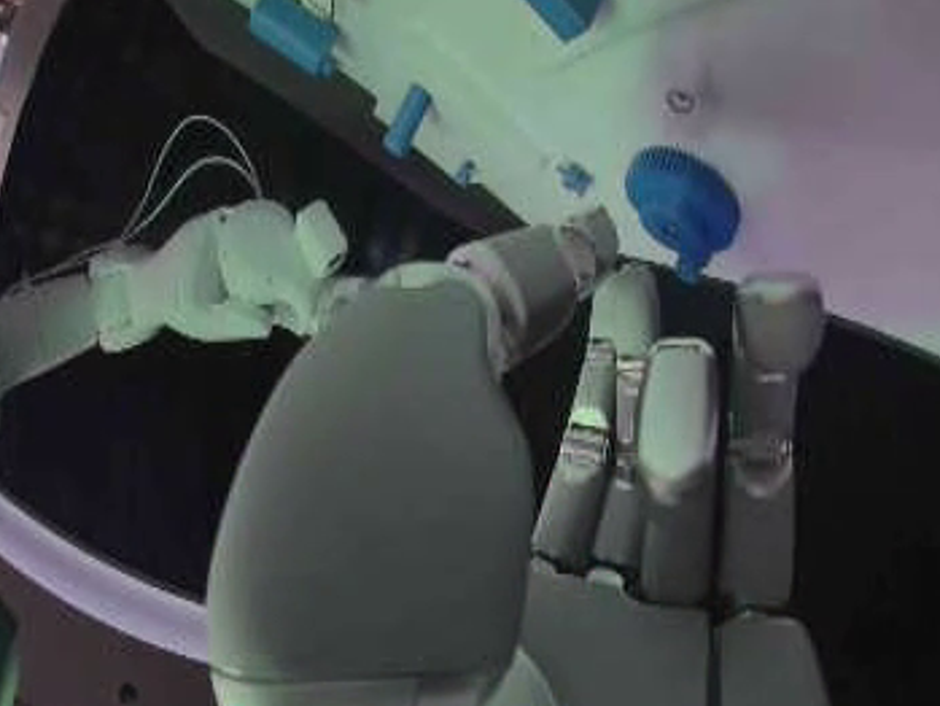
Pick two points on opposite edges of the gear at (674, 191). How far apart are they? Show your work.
Physical span ≈ 5.6 cm
Opposite edges: (641, 150), (722, 250)
Apparent span = √((722 − 641)² + (250 − 150)²) = 129 px
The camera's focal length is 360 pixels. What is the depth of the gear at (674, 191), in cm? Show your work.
Depth = focal length × physical span ÷ apparent span = 360 × 5.6 ÷ 129 = 15.6 cm
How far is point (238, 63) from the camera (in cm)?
41.6
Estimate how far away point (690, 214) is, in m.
0.151
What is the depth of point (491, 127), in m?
0.215
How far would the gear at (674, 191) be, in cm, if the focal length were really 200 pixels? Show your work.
Depth = focal length × physical span ÷ apparent span = 200 × 5.6 ÷ 129 = 8.7 cm
